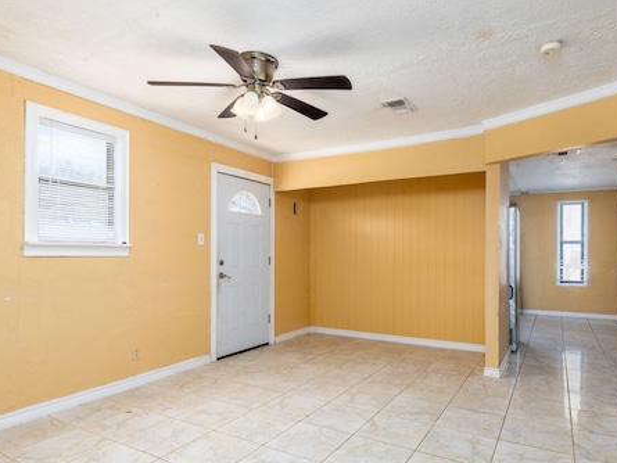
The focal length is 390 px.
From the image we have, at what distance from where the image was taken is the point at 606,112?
2.92 meters

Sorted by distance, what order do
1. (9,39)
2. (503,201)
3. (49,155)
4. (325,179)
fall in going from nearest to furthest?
(9,39), (49,155), (503,201), (325,179)

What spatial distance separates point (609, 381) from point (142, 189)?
475 centimetres

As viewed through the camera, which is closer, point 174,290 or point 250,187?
point 174,290

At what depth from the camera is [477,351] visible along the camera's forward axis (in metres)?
4.62

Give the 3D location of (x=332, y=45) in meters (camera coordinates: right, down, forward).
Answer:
(0.15, -1.16, 2.48)

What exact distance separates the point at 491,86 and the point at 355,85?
105cm

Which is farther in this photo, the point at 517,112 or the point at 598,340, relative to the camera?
the point at 598,340

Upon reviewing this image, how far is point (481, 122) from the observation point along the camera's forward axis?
3757 mm

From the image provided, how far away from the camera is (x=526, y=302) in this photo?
7539mm

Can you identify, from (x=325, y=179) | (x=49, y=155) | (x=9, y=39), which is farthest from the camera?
(x=325, y=179)

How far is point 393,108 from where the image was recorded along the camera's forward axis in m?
3.48

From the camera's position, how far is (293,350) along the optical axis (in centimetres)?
486

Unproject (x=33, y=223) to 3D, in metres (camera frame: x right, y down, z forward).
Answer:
(-1.98, -0.05, 2.91)

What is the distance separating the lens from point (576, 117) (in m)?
3.09

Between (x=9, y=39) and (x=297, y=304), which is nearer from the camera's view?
(x=9, y=39)

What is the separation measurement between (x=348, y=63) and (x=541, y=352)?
4142mm

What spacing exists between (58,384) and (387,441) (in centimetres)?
250

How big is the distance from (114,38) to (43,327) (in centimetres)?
210

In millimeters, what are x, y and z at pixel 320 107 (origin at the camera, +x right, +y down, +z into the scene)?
(119, -1085, 3463)

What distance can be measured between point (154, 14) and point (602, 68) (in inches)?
114

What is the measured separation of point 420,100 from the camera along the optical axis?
3287 mm

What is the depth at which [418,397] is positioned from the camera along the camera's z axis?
3.19 meters
